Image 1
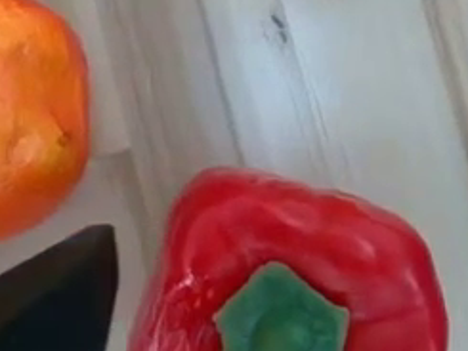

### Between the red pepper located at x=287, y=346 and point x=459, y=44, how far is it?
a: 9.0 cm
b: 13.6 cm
b

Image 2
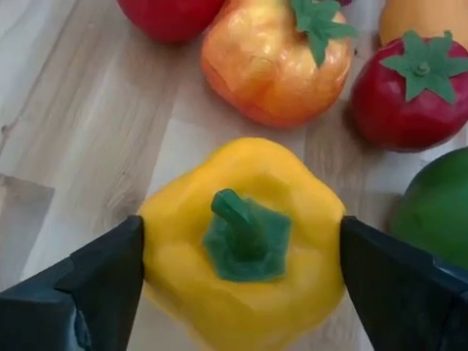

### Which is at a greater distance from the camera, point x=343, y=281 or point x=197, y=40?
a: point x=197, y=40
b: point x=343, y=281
a

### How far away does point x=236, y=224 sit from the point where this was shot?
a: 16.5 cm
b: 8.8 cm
b

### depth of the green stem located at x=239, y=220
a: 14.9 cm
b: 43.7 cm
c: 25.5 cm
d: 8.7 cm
d

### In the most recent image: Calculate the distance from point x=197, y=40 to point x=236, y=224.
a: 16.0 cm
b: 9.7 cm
a

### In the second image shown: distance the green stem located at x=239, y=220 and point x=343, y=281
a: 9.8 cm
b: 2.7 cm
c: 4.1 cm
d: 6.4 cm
c

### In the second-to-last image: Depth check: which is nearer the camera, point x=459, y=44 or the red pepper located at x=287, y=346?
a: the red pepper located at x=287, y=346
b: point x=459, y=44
a

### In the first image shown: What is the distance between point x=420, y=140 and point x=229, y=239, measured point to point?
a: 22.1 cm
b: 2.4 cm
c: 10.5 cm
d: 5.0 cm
c

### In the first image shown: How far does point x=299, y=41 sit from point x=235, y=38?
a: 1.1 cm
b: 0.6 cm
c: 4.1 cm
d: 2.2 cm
d

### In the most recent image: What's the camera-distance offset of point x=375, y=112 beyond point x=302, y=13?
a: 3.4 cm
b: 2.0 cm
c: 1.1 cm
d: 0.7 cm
a

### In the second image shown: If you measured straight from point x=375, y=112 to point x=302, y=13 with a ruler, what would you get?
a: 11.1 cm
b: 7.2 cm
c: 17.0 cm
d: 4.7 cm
b

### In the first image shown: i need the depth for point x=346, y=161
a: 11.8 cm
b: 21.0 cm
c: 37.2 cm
b

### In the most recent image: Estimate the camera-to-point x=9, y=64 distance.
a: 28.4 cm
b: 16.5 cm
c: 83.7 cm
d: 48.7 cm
b

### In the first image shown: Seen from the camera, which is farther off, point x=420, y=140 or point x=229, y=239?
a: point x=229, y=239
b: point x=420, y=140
b

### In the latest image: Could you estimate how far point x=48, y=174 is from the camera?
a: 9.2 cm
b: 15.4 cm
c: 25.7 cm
b

